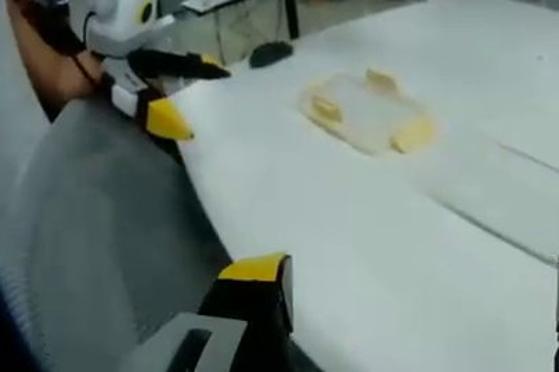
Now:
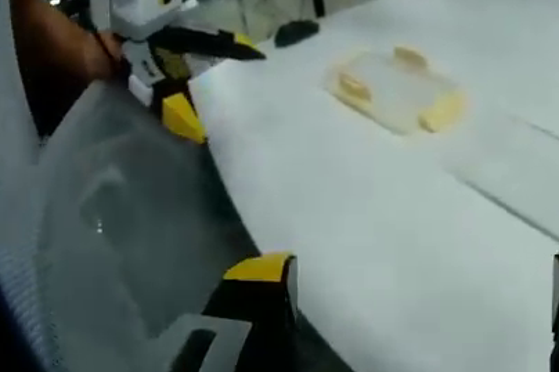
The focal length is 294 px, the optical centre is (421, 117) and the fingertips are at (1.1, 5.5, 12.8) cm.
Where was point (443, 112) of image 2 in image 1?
[414, 134]
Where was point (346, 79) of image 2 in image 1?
[319, 101]
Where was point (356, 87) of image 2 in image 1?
[328, 109]
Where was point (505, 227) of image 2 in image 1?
[484, 246]
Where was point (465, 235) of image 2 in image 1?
[442, 253]
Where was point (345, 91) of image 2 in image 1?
[318, 113]
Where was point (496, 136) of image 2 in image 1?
[466, 156]
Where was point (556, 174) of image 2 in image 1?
[531, 193]
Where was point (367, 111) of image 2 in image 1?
[339, 132]
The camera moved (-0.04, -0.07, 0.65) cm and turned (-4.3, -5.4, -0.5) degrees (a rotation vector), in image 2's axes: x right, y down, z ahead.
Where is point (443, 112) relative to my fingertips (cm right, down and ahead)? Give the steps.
Match in image 1: (414, 134)
Lens distortion: small
With the camera's turn undone = (414, 134) rotated by (4.3, 5.4, 0.5) degrees = (442, 112)
Disparity in x = 442 - 443 = -1 px, too small to triangulate
Estimated depth: about 32.3 cm
Right of the camera = (x - centre x) * depth / focal length = (443 - 421) * 32.3 / 294 = 2.4 cm
Down from the camera = (y - centre y) * depth / focal length = (112 - 117) * 32.3 / 294 = -0.5 cm
Offset = (right, down, depth) - fingertips = (2.4, -0.5, 32.3) - (1.1, 5.5, 12.8) = (1.3, -6.0, 19.5) cm
Would closing now pinch that exact spot? no
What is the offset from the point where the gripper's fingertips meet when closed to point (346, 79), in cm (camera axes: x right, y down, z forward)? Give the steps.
Match in image 1: (319, 101)
Lens distortion: small
With the camera's turn undone = (319, 101) rotated by (4.3, 5.4, 0.5) degrees = (349, 79)
Disparity in x = 349 - 346 = 3 px, too small to triangulate
Estimated depth: about 33.5 cm
Right of the camera: about -8.8 cm
Down from the camera: about -4.5 cm
Offset = (right, down, depth) - fingertips = (-8.8, -4.5, 33.5) - (1.1, 5.5, 12.8) = (-9.9, -10.0, 20.7) cm
Would closing now pinch that exact spot? no
